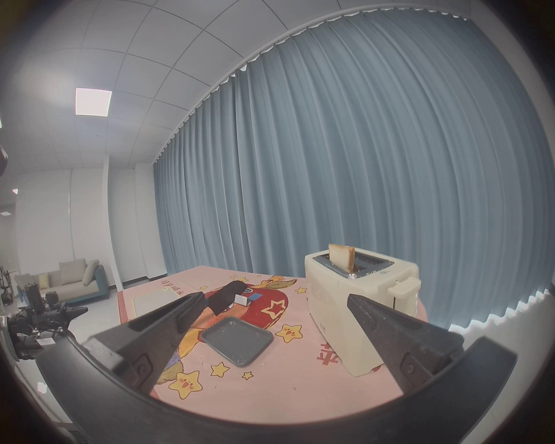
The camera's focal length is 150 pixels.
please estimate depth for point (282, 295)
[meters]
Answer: 0.476 meters
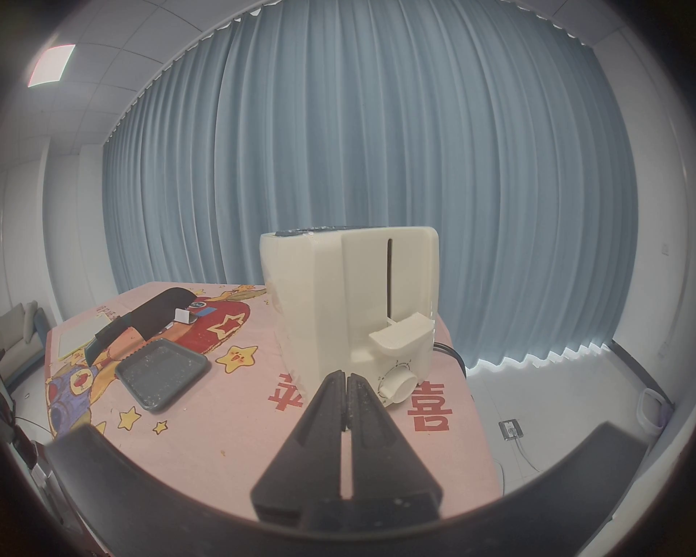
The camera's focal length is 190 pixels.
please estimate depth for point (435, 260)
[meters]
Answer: 0.143 meters
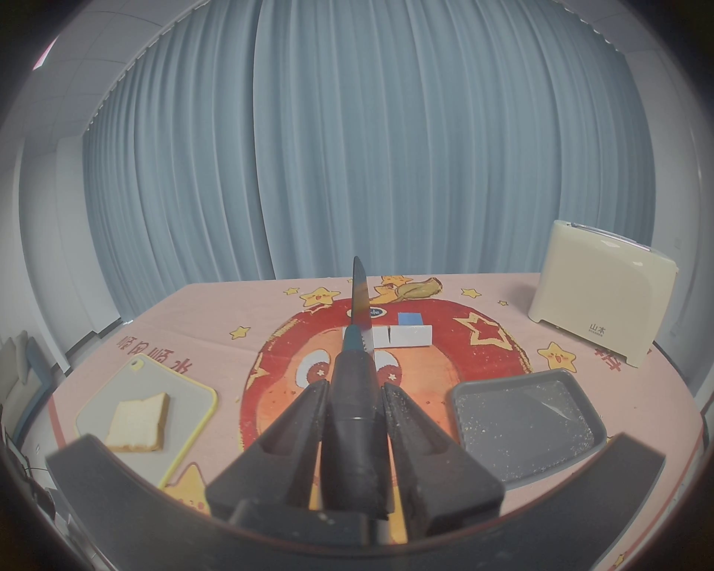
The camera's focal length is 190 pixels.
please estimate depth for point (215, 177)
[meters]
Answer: 0.827 meters
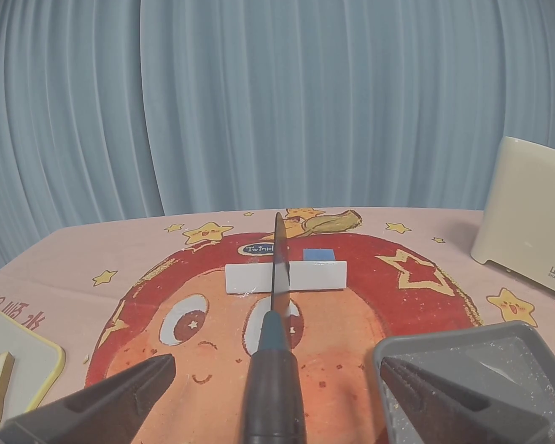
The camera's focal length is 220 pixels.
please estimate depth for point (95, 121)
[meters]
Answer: 0.826 meters
